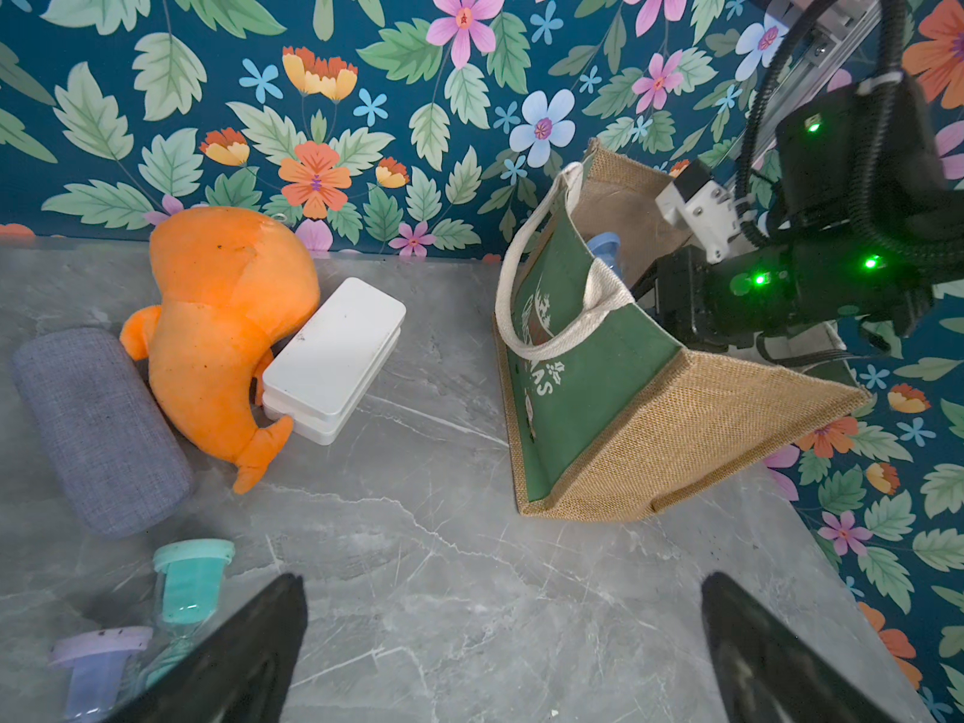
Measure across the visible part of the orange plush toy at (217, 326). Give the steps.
Real size ≈ 18.0 cm
Edge pixels: (193, 443), (242, 209)
Size in pixels = √((242 − 193)² + (443 − 209)²) = 239 px
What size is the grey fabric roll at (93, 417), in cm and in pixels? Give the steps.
Real size ≈ 15.3 cm
Edge pixels: (48, 334), (152, 525)
Size in pixels = √((152 − 48)² + (525 − 334)²) = 217 px
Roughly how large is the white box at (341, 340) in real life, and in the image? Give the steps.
Real size ≈ 13.6 cm
Edge pixels: (292, 417), (375, 288)
Size in pixels = √((375 − 292)² + (417 − 288)²) = 153 px
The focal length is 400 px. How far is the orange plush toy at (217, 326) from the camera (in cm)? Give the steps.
Depth = focal length × real size / size in pixels = 400 × 18.0 / 239 = 30.1 cm
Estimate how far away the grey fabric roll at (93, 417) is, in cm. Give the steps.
Depth = focal length × real size / size in pixels = 400 × 15.3 / 217 = 28.2 cm
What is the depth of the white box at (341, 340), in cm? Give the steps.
Depth = focal length × real size / size in pixels = 400 × 13.6 / 153 = 35.6 cm
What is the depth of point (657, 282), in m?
0.317
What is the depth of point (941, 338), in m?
0.488
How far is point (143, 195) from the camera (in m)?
0.379
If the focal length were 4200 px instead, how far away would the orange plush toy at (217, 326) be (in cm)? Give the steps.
Depth = focal length × real size / size in pixels = 4200 × 18.0 / 239 = 316.3 cm
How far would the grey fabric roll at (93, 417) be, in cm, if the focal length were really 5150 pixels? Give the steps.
Depth = focal length × real size / size in pixels = 5150 × 15.3 / 217 = 363.1 cm
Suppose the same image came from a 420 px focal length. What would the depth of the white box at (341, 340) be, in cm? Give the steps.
Depth = focal length × real size / size in pixels = 420 × 13.6 / 153 = 37.3 cm
